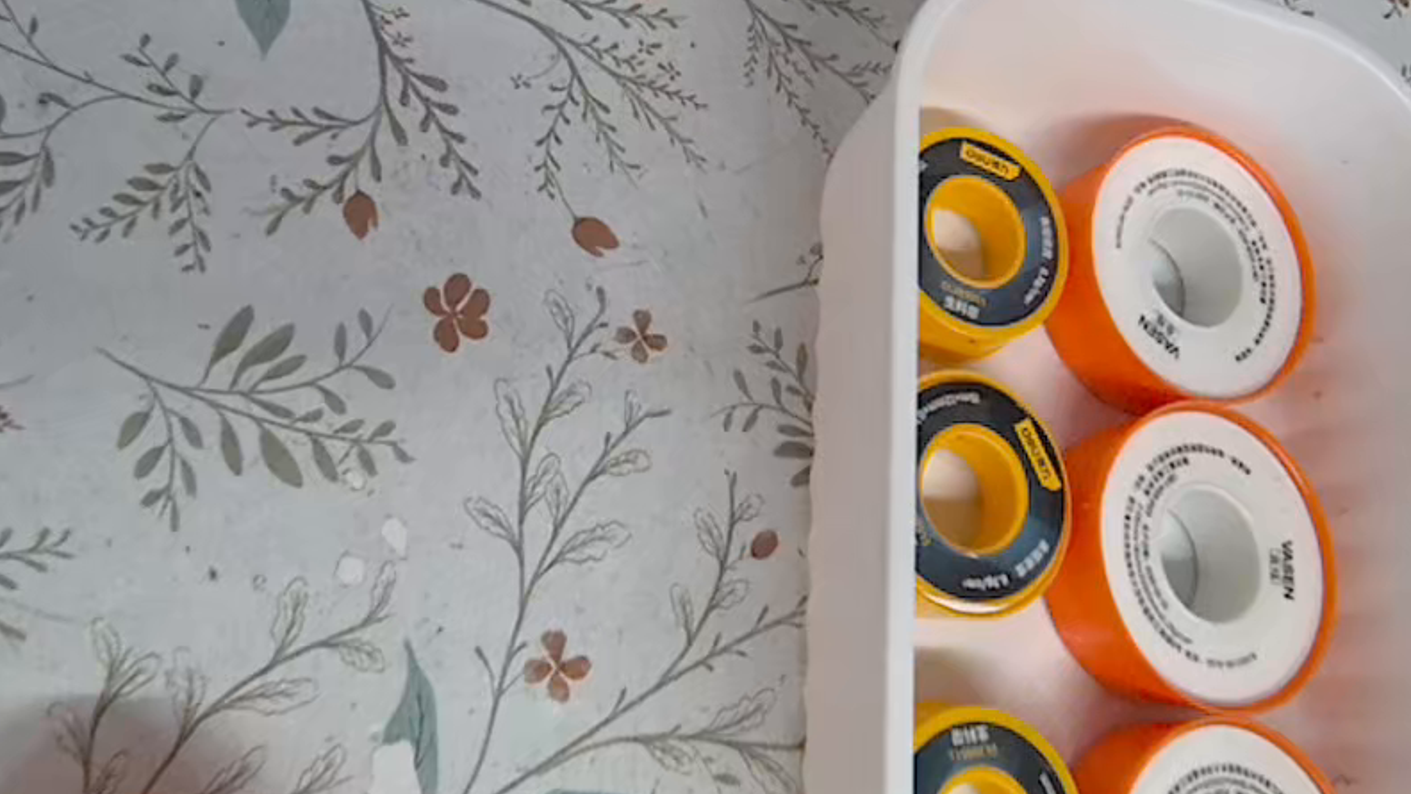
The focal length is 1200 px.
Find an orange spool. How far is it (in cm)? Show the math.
Pixel: (1185, 298)
Edge pixels: (1158, 126), (1193, 399)
Apparent span = √((1193 - 1158)² + (399 - 126)²) = 275 px
Real span ≈ 7.0 cm
Depth = focal length × real span / apparent span = 1200 × 7.0 / 275 = 30.5 cm
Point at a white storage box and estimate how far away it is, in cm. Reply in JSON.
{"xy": [1065, 45], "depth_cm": 30.4}
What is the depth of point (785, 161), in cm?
31.8
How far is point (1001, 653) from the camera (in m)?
0.30
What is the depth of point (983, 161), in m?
0.31
